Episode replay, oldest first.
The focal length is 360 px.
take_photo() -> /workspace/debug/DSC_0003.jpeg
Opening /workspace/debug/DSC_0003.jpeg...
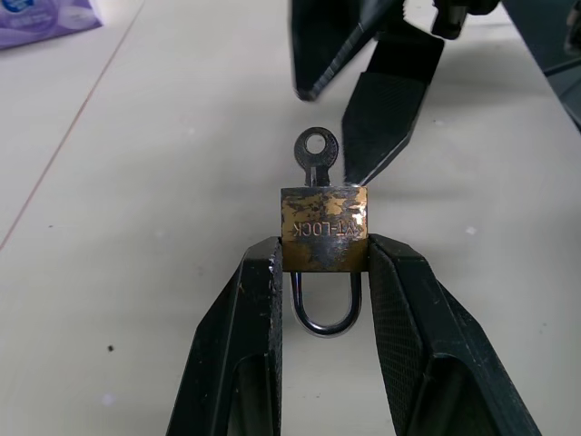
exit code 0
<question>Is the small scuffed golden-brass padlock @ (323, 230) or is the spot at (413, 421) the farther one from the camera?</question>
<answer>small scuffed golden-brass padlock @ (323, 230)</answer>
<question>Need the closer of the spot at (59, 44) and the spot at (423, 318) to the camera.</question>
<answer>spot at (423, 318)</answer>
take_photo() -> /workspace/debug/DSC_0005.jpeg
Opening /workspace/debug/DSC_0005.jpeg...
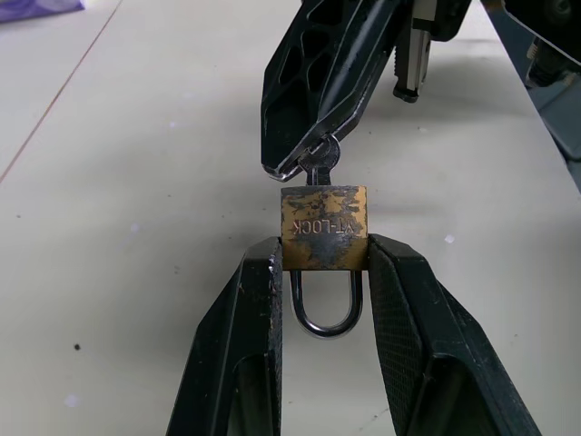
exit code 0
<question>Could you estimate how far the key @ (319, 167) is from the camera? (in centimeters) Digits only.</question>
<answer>10.7</answer>
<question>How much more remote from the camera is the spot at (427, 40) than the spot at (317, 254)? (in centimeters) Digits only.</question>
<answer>2.8</answer>
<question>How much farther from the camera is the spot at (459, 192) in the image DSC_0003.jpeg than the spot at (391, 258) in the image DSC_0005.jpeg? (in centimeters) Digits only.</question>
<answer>13.6</answer>
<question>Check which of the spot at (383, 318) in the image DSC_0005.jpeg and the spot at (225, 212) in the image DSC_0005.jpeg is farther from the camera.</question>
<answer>spot at (225, 212) in the image DSC_0005.jpeg</answer>
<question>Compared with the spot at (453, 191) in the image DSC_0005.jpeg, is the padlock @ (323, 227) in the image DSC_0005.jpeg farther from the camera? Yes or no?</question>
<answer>no</answer>
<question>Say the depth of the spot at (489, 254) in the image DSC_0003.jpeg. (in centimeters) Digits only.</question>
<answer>19.2</answer>
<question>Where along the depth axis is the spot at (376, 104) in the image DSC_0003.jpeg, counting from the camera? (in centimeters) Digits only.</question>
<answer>12.2</answer>
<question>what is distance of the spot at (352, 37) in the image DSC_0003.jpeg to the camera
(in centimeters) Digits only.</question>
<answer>9.1</answer>
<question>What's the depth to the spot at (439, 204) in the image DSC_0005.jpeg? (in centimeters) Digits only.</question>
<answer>21.4</answer>
